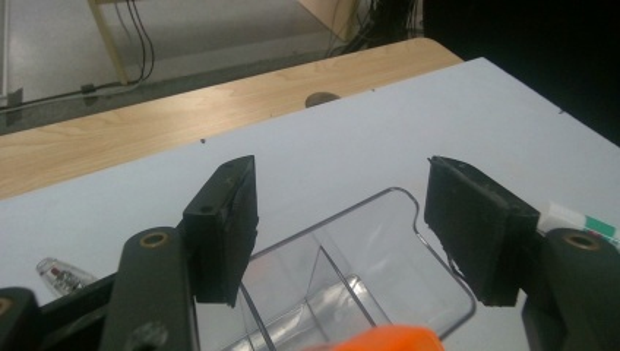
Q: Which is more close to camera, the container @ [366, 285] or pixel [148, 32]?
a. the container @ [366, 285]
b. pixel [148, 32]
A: a
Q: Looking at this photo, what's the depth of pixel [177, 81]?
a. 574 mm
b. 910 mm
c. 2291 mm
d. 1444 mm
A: d
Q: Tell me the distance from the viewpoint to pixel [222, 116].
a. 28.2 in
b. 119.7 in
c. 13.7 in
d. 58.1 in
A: c
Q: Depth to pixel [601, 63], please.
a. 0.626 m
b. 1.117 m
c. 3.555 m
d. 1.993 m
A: a
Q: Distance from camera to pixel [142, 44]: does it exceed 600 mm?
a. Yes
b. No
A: a
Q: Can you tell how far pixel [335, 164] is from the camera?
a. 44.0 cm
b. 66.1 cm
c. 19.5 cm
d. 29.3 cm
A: d
